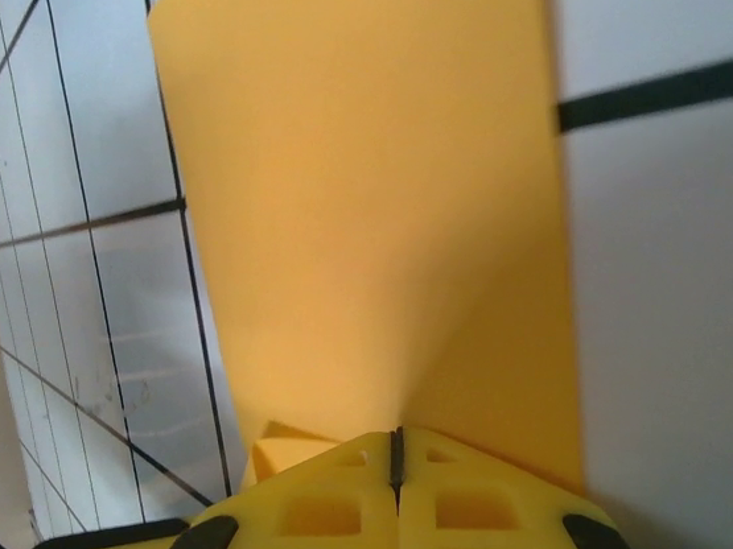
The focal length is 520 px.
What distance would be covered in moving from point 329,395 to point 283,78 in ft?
0.215

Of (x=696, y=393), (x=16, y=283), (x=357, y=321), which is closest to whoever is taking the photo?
(x=696, y=393)

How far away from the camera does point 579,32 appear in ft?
0.198

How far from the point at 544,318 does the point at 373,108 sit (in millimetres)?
44

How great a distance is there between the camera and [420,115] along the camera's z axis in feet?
0.259

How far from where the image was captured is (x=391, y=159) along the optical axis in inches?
3.35

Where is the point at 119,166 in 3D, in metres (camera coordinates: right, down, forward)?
(-0.088, -0.038, 0.187)

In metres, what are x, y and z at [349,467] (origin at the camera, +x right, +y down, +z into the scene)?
(-0.002, 0.028, 0.077)

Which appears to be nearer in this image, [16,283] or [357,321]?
[357,321]

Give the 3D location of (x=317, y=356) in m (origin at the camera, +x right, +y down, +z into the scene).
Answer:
(-0.010, 0.018, 0.112)

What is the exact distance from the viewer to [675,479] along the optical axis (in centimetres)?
6.1

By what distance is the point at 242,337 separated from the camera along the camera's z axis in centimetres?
13.7

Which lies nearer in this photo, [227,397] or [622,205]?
[622,205]

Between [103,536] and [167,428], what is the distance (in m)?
0.059

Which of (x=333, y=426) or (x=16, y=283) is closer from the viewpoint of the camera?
(x=333, y=426)

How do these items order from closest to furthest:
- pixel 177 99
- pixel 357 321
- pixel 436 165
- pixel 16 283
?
1. pixel 436 165
2. pixel 357 321
3. pixel 177 99
4. pixel 16 283

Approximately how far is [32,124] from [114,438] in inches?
6.58

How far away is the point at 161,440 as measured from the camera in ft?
0.673

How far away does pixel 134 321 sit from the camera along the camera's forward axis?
205mm

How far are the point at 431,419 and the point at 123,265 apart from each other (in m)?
0.157

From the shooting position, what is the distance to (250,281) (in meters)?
0.128

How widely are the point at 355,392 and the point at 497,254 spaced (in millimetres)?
46

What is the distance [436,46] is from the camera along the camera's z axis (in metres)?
0.075
